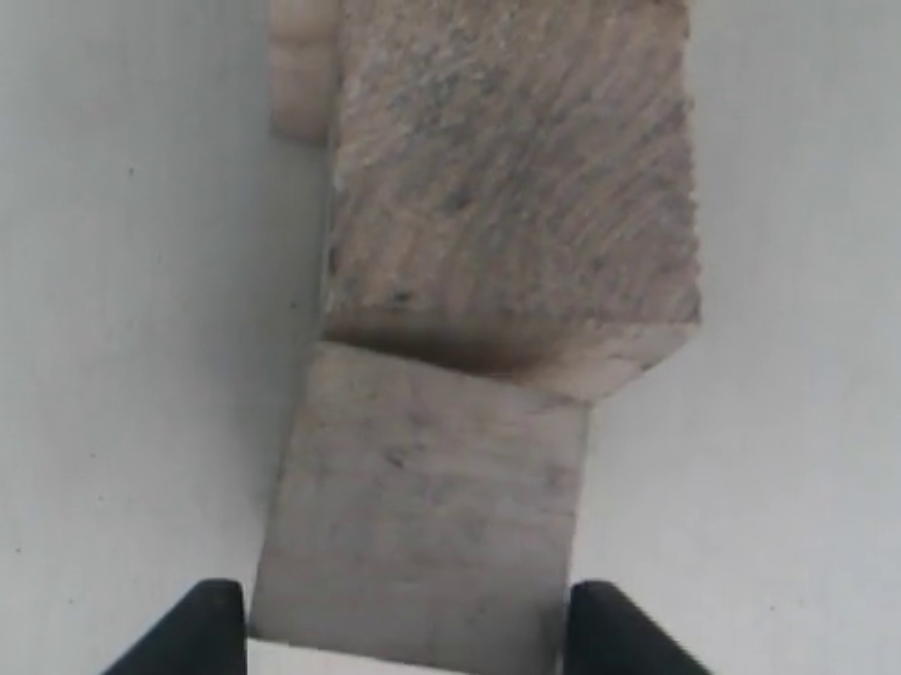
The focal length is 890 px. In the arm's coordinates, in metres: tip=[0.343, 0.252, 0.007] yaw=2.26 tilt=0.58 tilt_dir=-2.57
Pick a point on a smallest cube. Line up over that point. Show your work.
Smallest cube: pixel (423, 544)
Spot straight below the gripper: (397, 634)
Gap right in the image ≈ 0.002 m
Gap up in the image ≈ 0.012 m
Image right, in the arm's axes = (cos(yaw), sin(yaw)) = (cos(2.26), sin(2.26)) = (-0.636, 0.772)
Image up, in the arm's axes = (-sin(yaw), cos(yaw)) = (-0.772, -0.636)
Move = gap right × image right + gap up × image up = 0.002 × (-0.636, 0.772) + 0.012 × (-0.772, -0.636) = (-0.011, -0.006) m
Goal = tip + move = (0.343, 0.252) + (-0.011, -0.006) = (0.332, 0.246) m
Length of the move = √((-0.011)² + (-0.006)²) = 0.013 m
Lined up before moving (within 0.02 m)? 0.013 < 0.02, so yes
